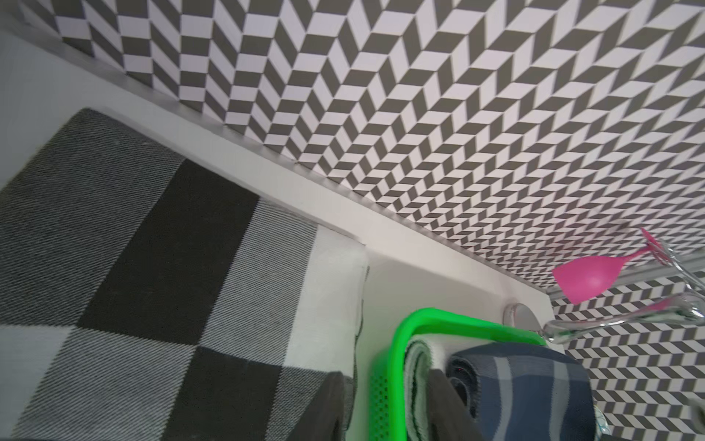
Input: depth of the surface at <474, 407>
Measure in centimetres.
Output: Depth: 24.3 cm.
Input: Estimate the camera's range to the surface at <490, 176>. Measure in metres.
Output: 0.409 m from the camera.
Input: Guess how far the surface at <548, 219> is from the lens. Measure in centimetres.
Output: It's 49.6 cm away.
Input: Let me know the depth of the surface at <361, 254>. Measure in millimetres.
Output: It's 406 mm away.
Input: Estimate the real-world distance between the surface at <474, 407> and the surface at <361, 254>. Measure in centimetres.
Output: 23.3 cm or so.
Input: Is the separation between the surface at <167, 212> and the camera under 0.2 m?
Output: No.
